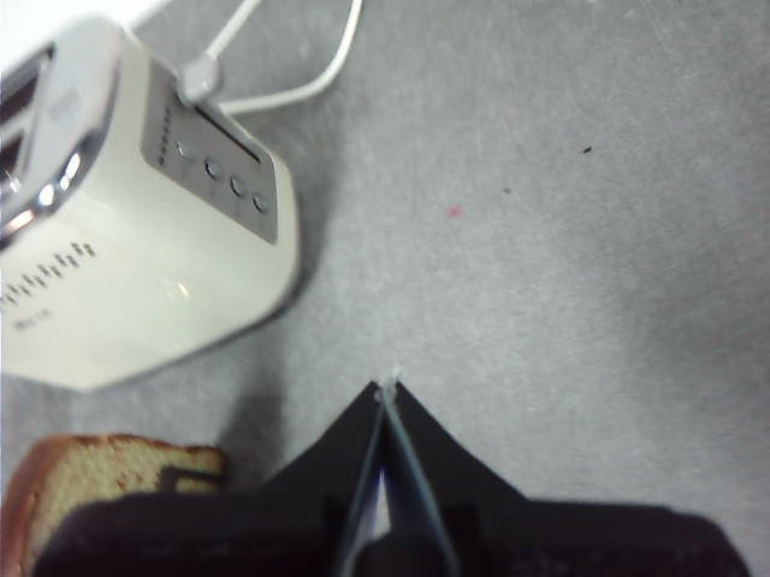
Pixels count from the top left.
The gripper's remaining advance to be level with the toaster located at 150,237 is 0.166m.
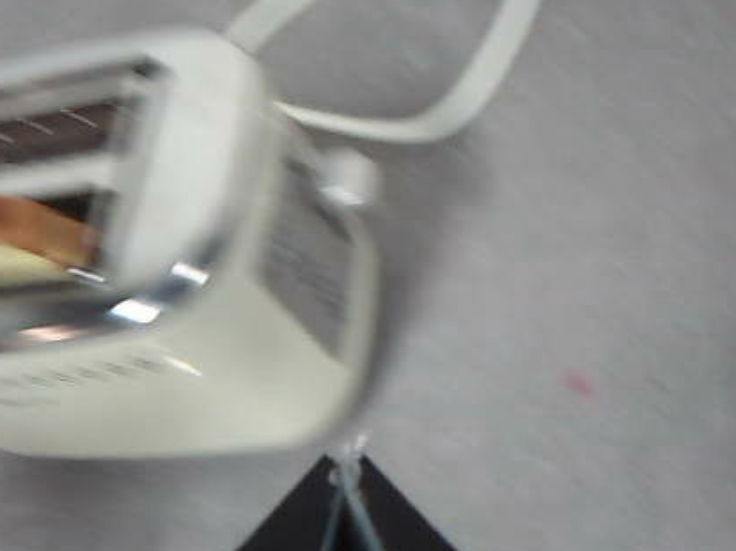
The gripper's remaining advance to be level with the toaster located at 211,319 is 0.168m.
